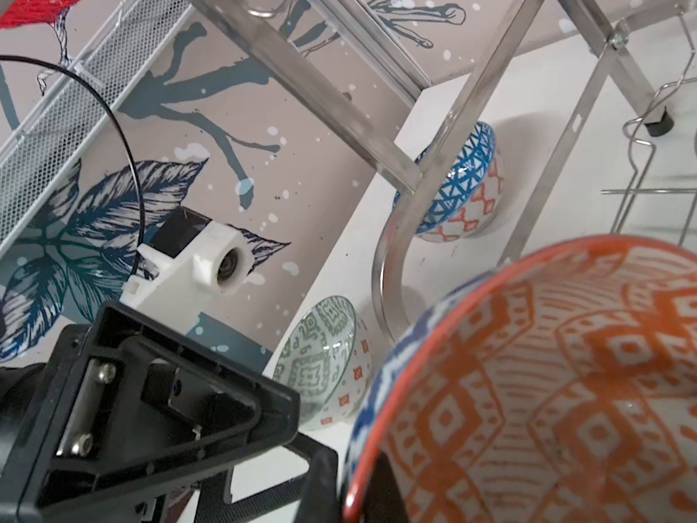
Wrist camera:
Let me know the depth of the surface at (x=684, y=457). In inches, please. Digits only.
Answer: 4.9
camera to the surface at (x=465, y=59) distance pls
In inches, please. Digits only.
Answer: 24.4
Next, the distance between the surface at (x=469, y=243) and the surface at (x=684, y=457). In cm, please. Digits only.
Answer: 29.4
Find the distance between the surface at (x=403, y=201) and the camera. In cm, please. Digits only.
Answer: 22.5
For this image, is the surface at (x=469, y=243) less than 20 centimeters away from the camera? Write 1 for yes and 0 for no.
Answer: 0
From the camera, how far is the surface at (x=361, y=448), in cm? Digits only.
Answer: 8.0
